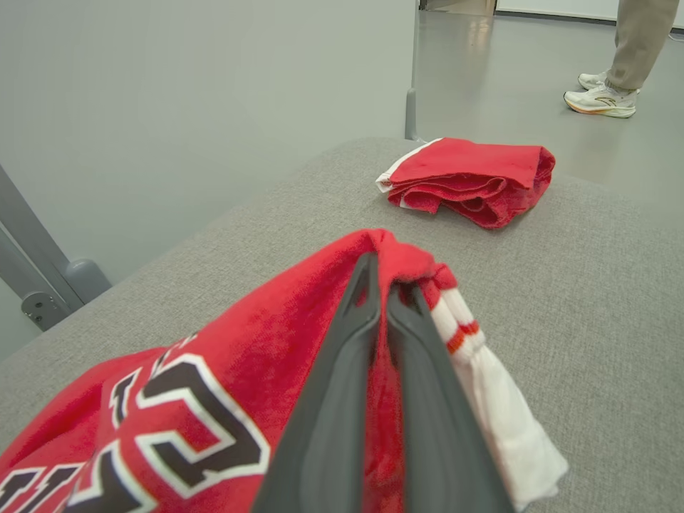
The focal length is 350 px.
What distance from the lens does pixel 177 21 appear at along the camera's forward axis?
1.649 feet

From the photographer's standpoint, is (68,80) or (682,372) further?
(68,80)

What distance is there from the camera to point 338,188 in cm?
39.7

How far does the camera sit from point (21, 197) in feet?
1.471

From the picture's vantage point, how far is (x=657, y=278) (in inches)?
10.65

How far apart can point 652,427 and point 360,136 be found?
901 millimetres

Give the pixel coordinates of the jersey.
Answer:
(246,342)

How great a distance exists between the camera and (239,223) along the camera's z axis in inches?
14.38

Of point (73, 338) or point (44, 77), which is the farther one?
point (44, 77)

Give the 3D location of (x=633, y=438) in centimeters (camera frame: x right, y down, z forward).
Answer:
(16.2, 10.2, 17.9)

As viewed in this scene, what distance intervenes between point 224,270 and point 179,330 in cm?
6.6

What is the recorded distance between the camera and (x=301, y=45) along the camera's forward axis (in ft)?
2.253

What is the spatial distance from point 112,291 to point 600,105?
2.350m

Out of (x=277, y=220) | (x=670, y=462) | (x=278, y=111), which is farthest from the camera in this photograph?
(x=278, y=111)

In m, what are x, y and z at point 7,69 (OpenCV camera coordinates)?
(-0.379, -0.212, 0.389)

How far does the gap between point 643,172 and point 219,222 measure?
169.0 centimetres

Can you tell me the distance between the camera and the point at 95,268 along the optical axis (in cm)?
55.7

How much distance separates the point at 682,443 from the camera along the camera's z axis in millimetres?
177
